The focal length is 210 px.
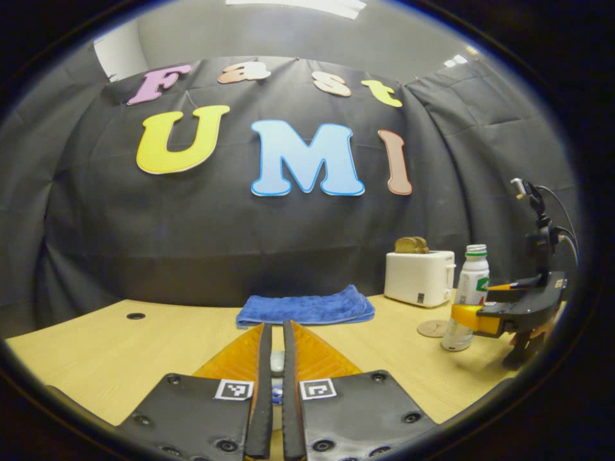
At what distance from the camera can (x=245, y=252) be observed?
0.58 metres

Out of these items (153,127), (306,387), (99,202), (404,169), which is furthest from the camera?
(404,169)

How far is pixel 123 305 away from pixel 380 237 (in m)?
0.94

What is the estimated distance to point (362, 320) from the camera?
470 millimetres

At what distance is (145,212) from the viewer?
502 mm

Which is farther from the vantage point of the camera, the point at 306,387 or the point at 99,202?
the point at 99,202

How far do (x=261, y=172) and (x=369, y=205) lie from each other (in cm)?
39.3

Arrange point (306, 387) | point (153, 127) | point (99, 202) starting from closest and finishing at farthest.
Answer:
point (306, 387) → point (99, 202) → point (153, 127)

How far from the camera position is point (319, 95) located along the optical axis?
0.73 metres

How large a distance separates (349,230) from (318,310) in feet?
1.02

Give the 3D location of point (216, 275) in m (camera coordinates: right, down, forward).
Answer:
(-0.269, 0.154, 0.553)

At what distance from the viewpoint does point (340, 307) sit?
52.1 cm

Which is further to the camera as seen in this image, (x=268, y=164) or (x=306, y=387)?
(x=268, y=164)

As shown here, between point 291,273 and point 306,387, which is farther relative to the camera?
point 291,273

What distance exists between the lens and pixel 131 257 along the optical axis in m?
0.48

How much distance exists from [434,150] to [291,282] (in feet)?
3.15

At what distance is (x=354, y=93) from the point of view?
0.79 m

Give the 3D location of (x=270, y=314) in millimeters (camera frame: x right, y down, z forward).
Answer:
(-89, 242, 475)

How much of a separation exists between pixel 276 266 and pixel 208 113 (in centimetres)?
69.1

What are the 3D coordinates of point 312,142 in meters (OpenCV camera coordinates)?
(0.031, -0.359, 0.677)

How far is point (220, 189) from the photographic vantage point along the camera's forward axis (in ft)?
1.90

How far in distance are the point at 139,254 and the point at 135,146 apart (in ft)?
1.55

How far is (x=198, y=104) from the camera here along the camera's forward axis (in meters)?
0.59
